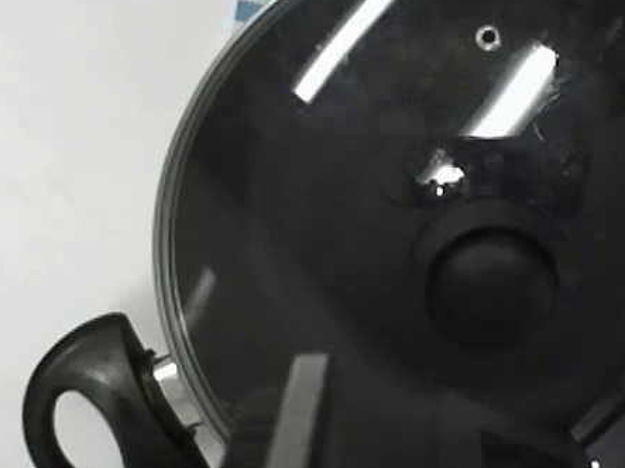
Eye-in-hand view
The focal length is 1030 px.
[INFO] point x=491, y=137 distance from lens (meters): 0.400
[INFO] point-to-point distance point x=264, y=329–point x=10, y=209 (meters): 0.176
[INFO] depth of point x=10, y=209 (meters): 0.538
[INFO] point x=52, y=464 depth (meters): 0.424
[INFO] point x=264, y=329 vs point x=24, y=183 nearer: point x=264, y=329
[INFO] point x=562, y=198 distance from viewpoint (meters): 0.403
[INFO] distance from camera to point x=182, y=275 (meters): 0.420
